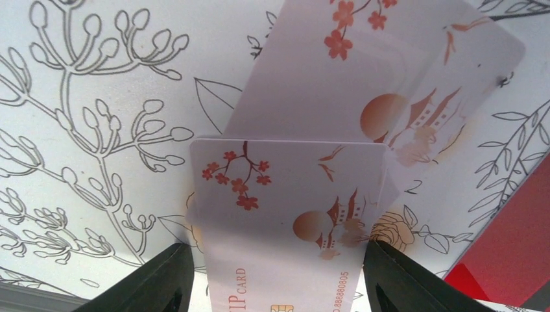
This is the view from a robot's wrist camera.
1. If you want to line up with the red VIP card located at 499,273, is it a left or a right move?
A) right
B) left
A
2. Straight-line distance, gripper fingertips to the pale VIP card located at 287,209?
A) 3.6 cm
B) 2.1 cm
B
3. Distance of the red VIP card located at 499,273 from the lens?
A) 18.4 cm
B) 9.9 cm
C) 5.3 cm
B
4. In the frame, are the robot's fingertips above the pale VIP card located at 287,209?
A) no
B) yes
A
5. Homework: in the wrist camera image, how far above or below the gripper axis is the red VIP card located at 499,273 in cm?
Down by 0.8 cm.
